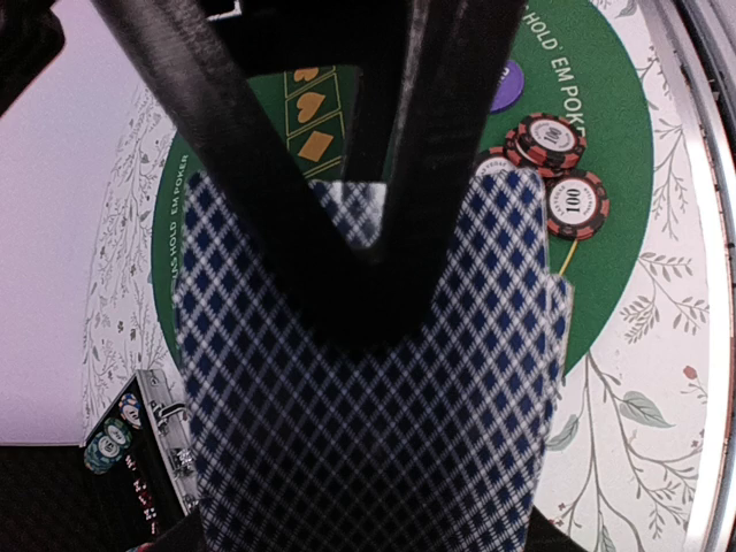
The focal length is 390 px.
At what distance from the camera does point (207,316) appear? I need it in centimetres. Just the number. 5.4
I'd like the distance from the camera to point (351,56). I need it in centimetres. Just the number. 9.2
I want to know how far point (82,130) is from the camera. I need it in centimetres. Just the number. 48.7
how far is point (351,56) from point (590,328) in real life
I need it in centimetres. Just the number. 17.2
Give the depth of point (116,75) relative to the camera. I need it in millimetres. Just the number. 529
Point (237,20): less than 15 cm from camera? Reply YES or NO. YES
